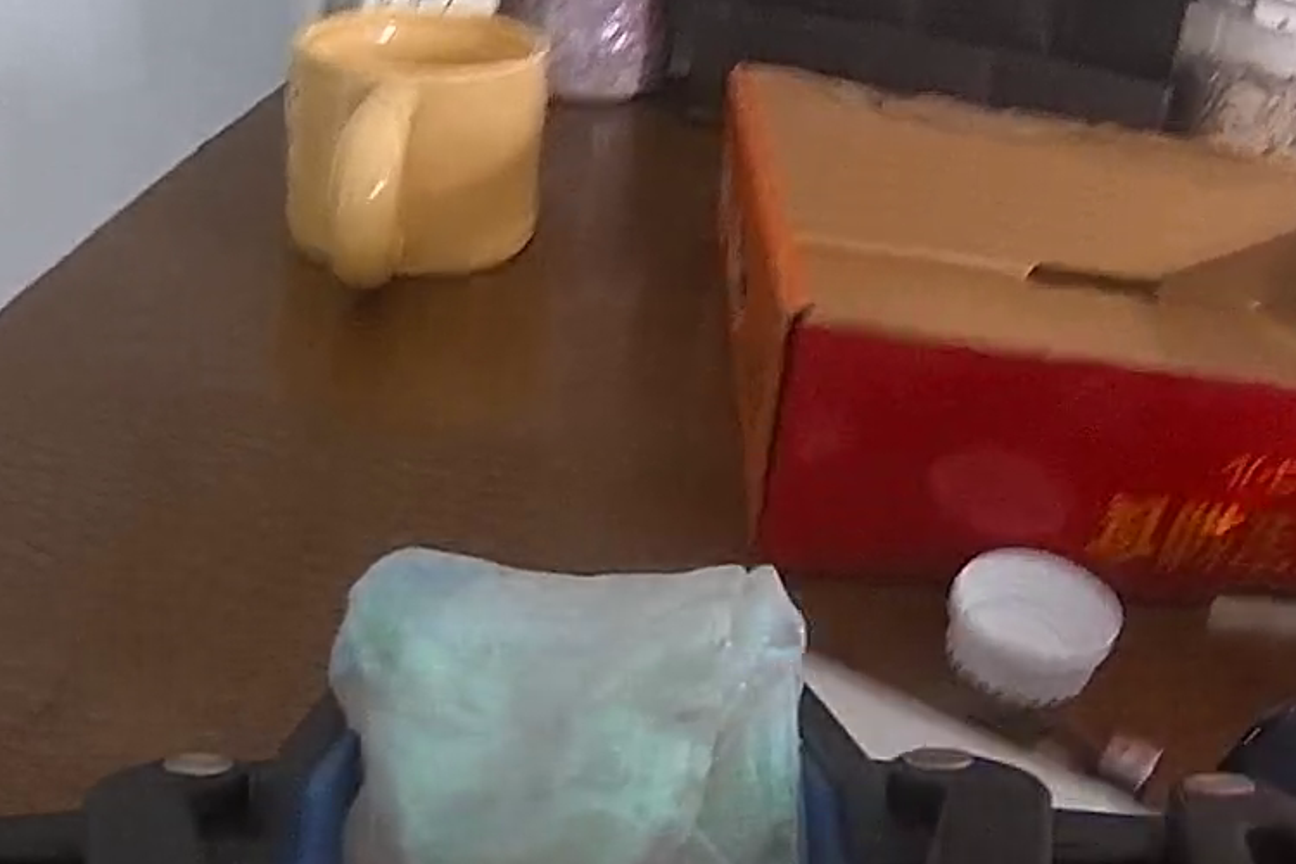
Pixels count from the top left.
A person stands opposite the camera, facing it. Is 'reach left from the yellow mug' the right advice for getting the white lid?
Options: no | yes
yes
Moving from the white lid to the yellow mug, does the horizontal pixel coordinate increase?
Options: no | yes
no
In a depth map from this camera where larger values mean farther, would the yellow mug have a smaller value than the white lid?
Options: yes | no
no
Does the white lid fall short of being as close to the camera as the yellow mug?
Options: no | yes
no
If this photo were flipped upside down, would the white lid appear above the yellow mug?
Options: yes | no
yes
